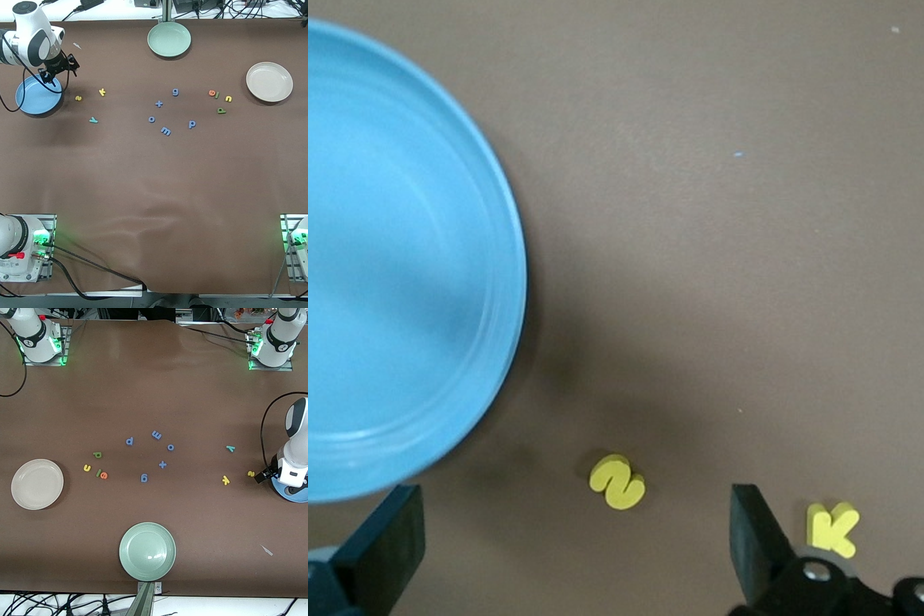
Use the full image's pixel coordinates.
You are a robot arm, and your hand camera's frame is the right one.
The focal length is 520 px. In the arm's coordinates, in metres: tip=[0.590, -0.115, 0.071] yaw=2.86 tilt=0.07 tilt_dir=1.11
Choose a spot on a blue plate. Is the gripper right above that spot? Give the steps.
Blue plate: at (324, 253)
Going straight down, the gripper lands at: (591, 404)
Offset right in the picture ≈ -0.116 m
Offset up in the picture ≈ 0.074 m
Picture right, in the arm's axes = (cos(yaw), sin(yaw)) = (cos(2.86), sin(2.86)) = (-0.961, 0.278)
Picture up, in the arm's axes = (-sin(yaw), cos(yaw)) = (-0.278, -0.961)
Move = offset right · picture right + offset up · picture up = -0.116 · (-0.961, 0.278) + 0.074 · (-0.278, -0.961) = (0.091, -0.103) m
New position = tip + move = (0.590, -0.115) + (0.091, -0.103) = (0.681, -0.218) m
Distance to move = √(0.091² + (-0.103)²) = 0.137 m
Lined up (within 0.02 m)? 0.137 ≥ 0.02, so no
